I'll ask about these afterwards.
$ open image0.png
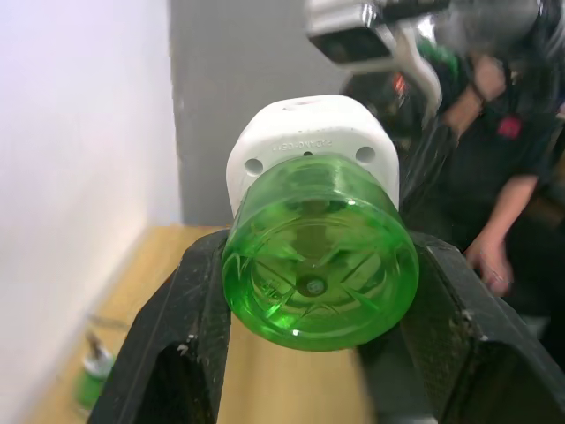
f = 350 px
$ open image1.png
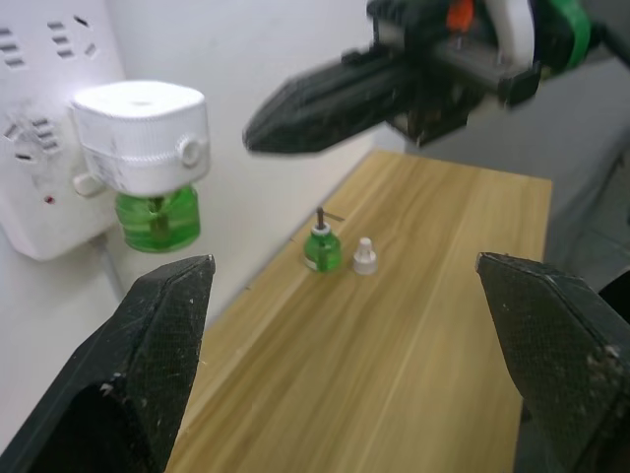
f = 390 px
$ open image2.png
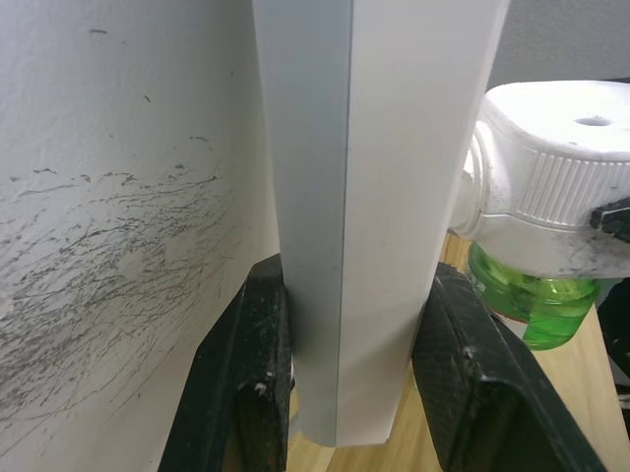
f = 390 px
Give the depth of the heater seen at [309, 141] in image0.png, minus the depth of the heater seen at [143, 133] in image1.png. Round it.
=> -7 cm
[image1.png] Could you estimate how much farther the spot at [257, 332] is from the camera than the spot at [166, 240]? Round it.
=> approx. 19 cm
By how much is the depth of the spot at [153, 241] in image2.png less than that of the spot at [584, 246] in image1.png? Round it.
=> 84 cm
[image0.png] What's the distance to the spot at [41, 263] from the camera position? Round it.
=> approx. 30 cm
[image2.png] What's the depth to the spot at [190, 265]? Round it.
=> approx. 10 cm
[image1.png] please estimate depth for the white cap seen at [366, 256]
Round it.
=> approx. 44 cm
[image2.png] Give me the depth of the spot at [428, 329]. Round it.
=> approx. 7 cm
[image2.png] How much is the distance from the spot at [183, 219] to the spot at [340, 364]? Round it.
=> approx. 5 cm
